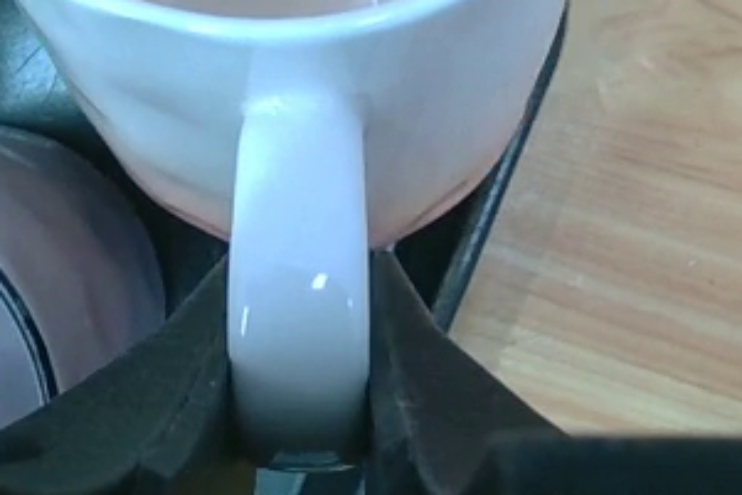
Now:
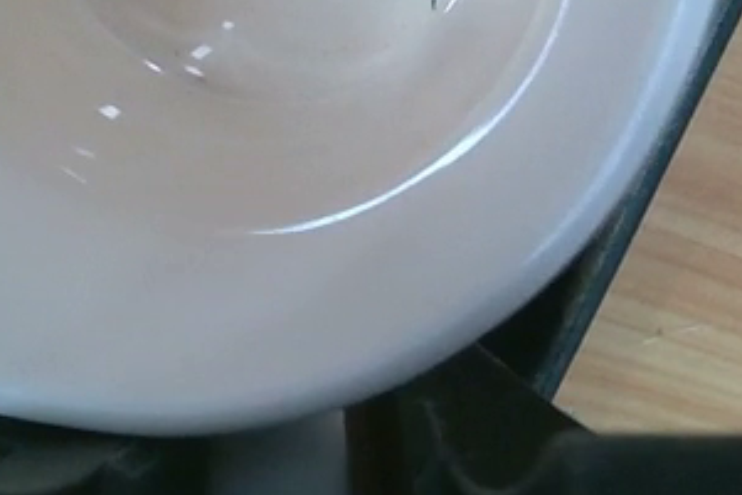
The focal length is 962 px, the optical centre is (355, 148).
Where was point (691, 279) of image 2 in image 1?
[533, 301]
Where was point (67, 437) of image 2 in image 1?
on the gripper
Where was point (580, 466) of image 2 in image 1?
on the gripper
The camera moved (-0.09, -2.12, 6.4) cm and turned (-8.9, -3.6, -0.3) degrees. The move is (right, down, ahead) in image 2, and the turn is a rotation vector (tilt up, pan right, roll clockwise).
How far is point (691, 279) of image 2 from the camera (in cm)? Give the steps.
Match in image 1: (533, 301)
Lens distortion: small
Corrected for the turn = (533, 301) rotated by (8.9, 3.6, 0.3) degrees = (593, 152)
Disparity in y = 152 - 279 = -127 px
Pixels from centre = 152 - 148 = 4 px
Depth = (focal length × move down - pixels from centre × move ahead) / disparity = (962 × (-2.12) - 4 × 6.4) / (-127) = (-2039.44 - 25.6) / (-127) = -2065.04 / (-127) = 16.3 cm
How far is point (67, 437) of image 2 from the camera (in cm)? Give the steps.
Match in image 1: it moves with the camera, so can't triangulate
Depth by eye ≈ 7.8 cm
